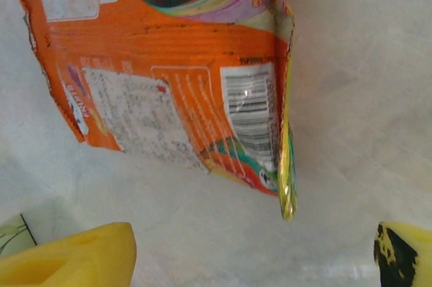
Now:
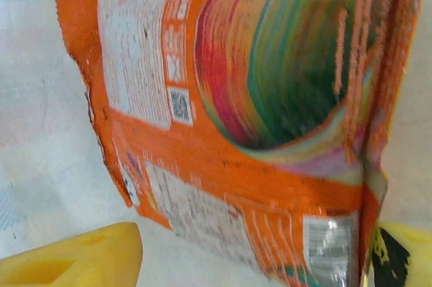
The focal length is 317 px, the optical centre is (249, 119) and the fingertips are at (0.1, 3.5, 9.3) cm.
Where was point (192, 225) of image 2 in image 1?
[132, 125]
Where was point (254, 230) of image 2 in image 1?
[181, 100]
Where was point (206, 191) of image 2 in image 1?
[136, 72]
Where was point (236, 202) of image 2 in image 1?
[162, 72]
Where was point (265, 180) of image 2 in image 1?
[182, 37]
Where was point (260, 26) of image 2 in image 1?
out of view
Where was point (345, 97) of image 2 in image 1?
out of view
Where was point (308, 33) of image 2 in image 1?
out of view
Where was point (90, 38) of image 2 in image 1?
out of view
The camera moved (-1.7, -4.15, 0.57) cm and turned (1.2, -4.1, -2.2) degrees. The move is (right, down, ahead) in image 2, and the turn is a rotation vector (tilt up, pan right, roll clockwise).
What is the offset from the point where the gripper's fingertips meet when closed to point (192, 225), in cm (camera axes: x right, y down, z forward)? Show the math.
Match in image 1: (132, 125)
Lens distortion: small
Without the rotation = (132, 125) rotated by (-1.2, 4.1, 2.2) degrees = (157, 127)
Disparity in y = 127 - 225 = -98 px
Pixels from centre = 127 - 119 = 8 px
Depth = (focal length × move down - pixels from centre × move ahead) / disparity = (317 × (-4.15) - 8 × 0.57) / (-98) = (-1315.55 - 4.56) / (-98) = -1320.11 / (-98) = 13.5 cm
Right of the camera = (x - centre x) × depth / focal length = (192 - 249) × 13.5 / 317 = -2.4 cm
Down from the camera = (y - centre y) × depth / focal length = (225 - 119) × 13.5 / 317 = 4.5 cm
From the fingertips = (right, down, depth) - fingertips = (-2.4, 4.5, 13.5) - (0.1, 3.5, 9.3) = (-2.5, 1.0, 4.2) cm
Between the fingers? no
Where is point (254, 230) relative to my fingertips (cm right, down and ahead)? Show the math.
Match in image 1: (181, 100)
Lens distortion: small
Without the rotation = (181, 100) rotated by (-1.2, 4.1, 2.2) degrees = (205, 105)
Disparity in y = 105 - 230 = -125 px
Pixels from centre = 105 - 119 = -14 px
Depth = (focal length × move down - pixels from centre × move ahead) / disparity = (317 × (-4.15) - (-14) × 0.57) / (-125) = (-1315.55 - (-7.98)) / (-125) = -1307.57 / (-125) = 10.5 cm
Right of the camera = (x - centre x) × depth / focal length = (254 - 249) × 10.5 / 317 = 0.2 cm
Down from the camera = (y - centre y) × depth / focal length = (230 - 119) × 10.5 / 317 = 3.7 cm
From the fingertips = (right, down, depth) - fingertips = (0.2, 3.7, 10.5) - (0.1, 3.5, 9.3) = (0.1, 0.2, 1.2) cm
Between the fingers? maybe
